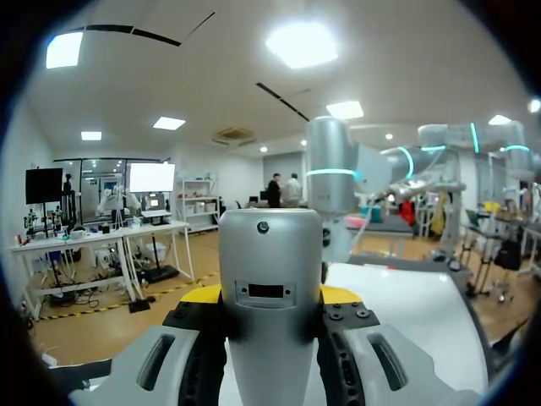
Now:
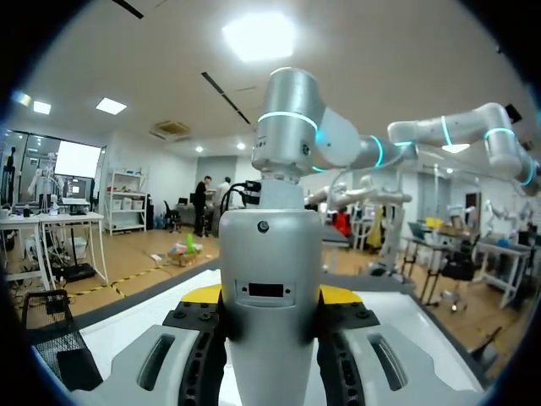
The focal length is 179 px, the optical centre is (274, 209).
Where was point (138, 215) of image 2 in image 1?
[211, 216]
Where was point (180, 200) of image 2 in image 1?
[251, 198]
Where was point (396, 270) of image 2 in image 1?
[455, 257]
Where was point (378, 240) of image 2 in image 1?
[441, 227]
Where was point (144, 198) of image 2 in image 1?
[216, 200]
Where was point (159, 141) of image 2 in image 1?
[223, 147]
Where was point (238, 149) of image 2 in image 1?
[302, 145]
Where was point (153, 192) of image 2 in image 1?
[224, 194]
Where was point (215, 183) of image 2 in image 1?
[284, 179]
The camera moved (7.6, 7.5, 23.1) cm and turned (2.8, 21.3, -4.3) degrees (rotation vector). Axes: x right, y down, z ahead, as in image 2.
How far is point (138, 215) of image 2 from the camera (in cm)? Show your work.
Match in image 1: (211, 216)
Lens distortion: too large to triangulate
Depth by eye ≈ 385.2 cm
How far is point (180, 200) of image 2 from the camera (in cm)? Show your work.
Match in image 1: (251, 198)
Lens distortion: too large to triangulate
Depth by eye ≈ 520.4 cm
